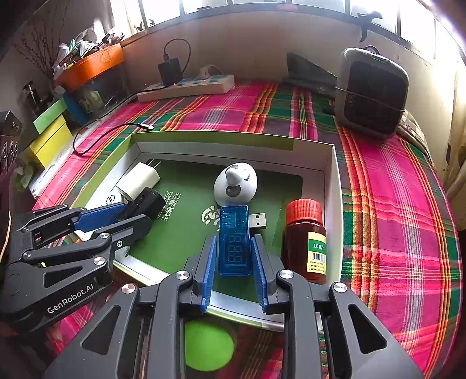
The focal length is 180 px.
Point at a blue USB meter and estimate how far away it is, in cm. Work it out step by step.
Position in the image: (233, 237)
Edges: (234, 205), (234, 276)
Apparent span = 276 - 205 = 71 px
Physical span ≈ 5.1 cm
Distance = focal length · physical span / apparent span = 180 · 5.1 / 71 = 12.9 cm
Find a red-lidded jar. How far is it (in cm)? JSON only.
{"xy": [303, 246], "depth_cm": 9.8}
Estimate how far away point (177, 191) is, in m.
0.17
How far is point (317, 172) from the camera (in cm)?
16.2
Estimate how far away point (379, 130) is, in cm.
18.9
